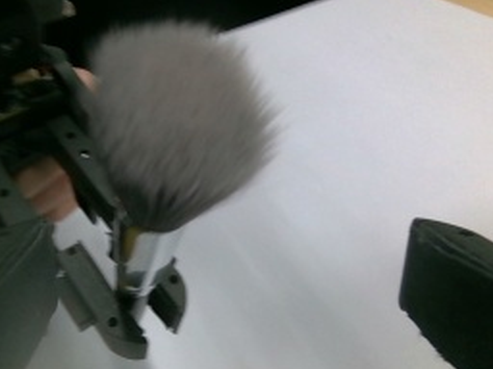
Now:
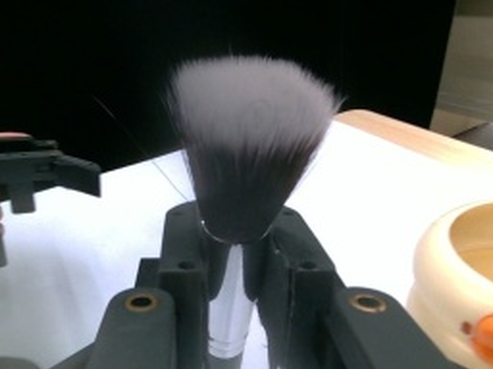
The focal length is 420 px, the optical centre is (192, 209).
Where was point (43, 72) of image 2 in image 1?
out of view
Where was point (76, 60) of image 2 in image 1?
out of view
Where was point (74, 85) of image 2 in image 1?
out of view
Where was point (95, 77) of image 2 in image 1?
out of view
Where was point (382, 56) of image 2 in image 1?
out of view
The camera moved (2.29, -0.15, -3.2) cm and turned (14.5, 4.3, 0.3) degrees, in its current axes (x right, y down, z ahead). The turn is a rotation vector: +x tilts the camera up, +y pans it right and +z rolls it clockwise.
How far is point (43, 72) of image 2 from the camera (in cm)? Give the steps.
Match in image 1: out of view, so can't triangulate
Depth by eye ≈ 75.0 cm
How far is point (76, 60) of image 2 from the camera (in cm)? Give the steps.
Match in image 1: out of view, so can't triangulate
Depth by eye ≈ 76.3 cm
